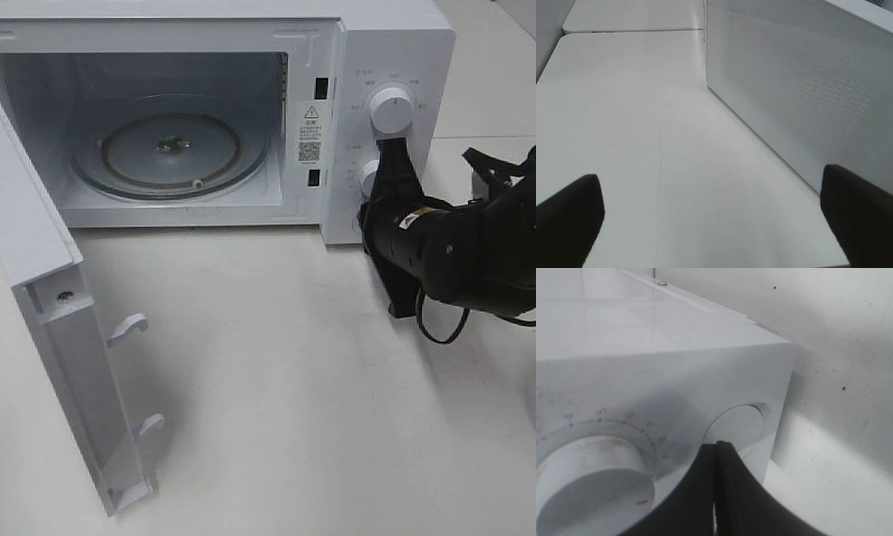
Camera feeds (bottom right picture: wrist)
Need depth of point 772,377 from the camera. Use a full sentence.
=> The distance from the camera to point 772,377 is 5.1 inches.
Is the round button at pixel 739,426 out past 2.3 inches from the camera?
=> yes
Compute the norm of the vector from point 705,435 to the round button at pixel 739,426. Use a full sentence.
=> The vector from point 705,435 to the round button at pixel 739,426 has a length of 0.7 inches.
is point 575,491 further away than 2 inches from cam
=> yes
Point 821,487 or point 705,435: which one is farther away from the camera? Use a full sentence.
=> Given point 821,487 and point 705,435, the farther one from the lens is point 821,487.
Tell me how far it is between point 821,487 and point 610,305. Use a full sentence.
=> The distance of point 821,487 from point 610,305 is about 5.8 inches.
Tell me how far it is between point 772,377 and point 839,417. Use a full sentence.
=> The distance separating point 772,377 and point 839,417 is roughly 1.5 inches.
